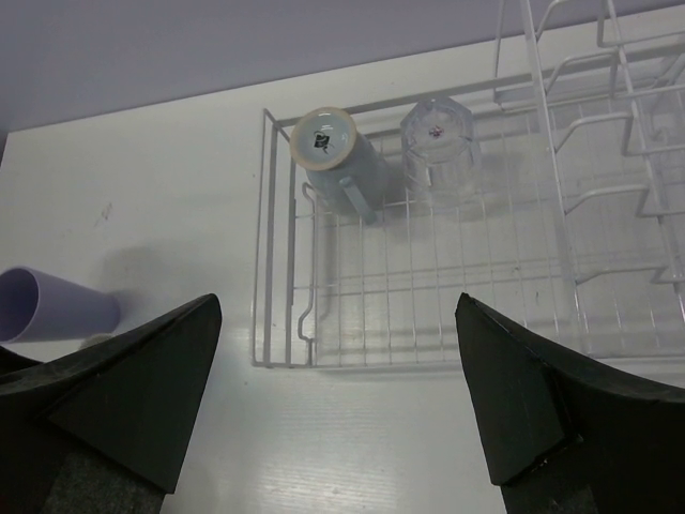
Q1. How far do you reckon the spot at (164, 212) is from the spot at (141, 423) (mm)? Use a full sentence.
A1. As the crow flies, the spot at (164, 212) to the spot at (141, 423) is 556 millimetres.

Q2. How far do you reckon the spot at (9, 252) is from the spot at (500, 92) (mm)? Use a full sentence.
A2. As the crow flies, the spot at (9, 252) to the spot at (500, 92) is 759 millimetres.

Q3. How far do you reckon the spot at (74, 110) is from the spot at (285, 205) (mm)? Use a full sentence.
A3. As the crow flies, the spot at (74, 110) to the spot at (285, 205) is 427 millimetres.

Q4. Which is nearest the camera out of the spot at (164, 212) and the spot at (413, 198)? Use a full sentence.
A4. The spot at (164, 212) and the spot at (413, 198) differ in depth, and the closer of them is the spot at (413, 198).

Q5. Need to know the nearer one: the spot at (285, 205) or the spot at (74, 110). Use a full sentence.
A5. Out of the spot at (285, 205) and the spot at (74, 110), closest to the camera is the spot at (285, 205).

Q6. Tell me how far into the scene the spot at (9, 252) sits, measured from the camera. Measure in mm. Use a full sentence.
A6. The spot at (9, 252) has a depth from the camera of 666 millimetres.

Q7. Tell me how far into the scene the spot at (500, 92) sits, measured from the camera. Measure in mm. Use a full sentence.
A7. The spot at (500, 92) sits 428 millimetres from the camera.

